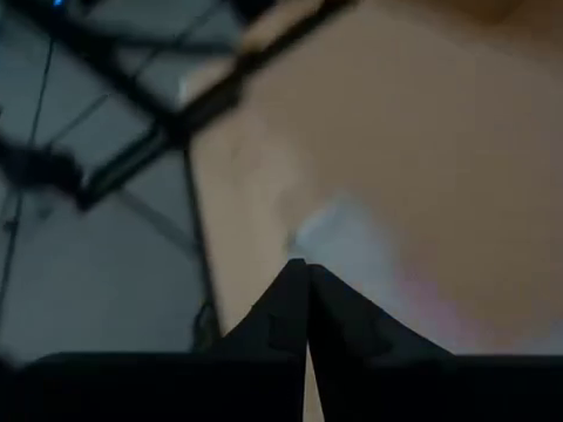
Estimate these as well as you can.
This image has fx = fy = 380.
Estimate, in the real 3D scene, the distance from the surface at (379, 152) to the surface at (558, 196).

19.1 cm

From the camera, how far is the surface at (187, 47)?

59.3 cm

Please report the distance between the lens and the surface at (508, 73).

43.6 cm

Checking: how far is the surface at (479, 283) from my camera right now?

35.3 cm

